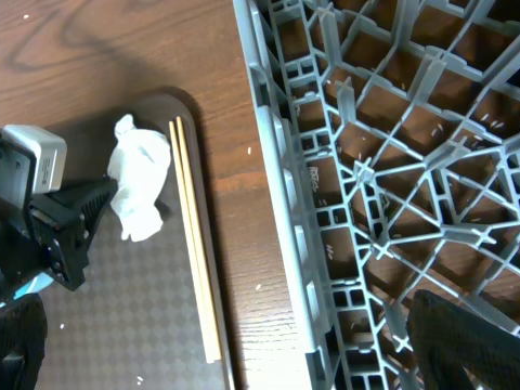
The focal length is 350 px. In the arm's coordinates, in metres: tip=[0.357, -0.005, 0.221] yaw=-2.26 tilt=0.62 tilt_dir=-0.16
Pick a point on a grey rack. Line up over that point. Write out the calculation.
Grey rack: at (354, 359)
Spot straight below the gripper: (305, 268)
Error right in the picture ≈ 0.031 m
Error up in the picture ≈ -0.007 m
Picture right, in the arm's axes = (cos(yaw), sin(yaw)) = (cos(-2.26), sin(-2.26)) = (-0.636, -0.772)
Picture up, in the arm's axes = (-sin(yaw), cos(yaw)) = (0.772, -0.636)
Move = error right × picture right + error up × picture up = 0.031 × (-0.636, -0.772) + (-0.007) × (0.772, -0.636) = (-0.025, -0.019) m
New position = tip + move = (0.357, -0.005) + (-0.025, -0.019) = (0.332, -0.024) m
Length of the move = √((-0.025)² + (-0.019)²) = 0.031 m
Lined up before the move (within 0.02 m)? 0.031 ≥ 0.02, so no
